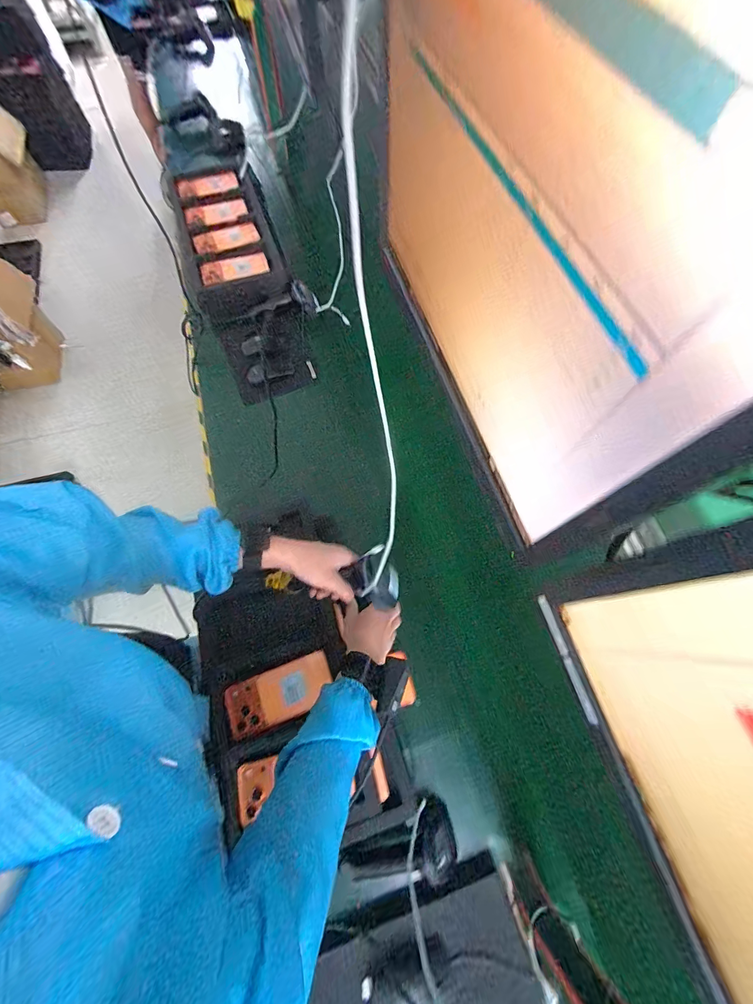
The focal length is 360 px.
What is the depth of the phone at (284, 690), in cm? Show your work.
Edge pixels: (227, 717), (331, 675)
Actual span across the line of sight ~ 17.7 cm
Apparent span = sqrt((331 - 227)**2 + (717 - 675)**2) = 112 px
Distance = focal length * actual span / apparent span = 360 * 17.7 / 112 = 56.9 cm
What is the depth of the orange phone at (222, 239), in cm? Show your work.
Edge pixels: (193, 247), (257, 231)
Actual span across the line of sight ~ 16.7 cm
Apparent span = sqrt((257 - 193)**2 + (247 - 231)**2) = 66 px
Distance = focal length * actual span / apparent span = 360 * 16.7 / 66 = 91.1 cm
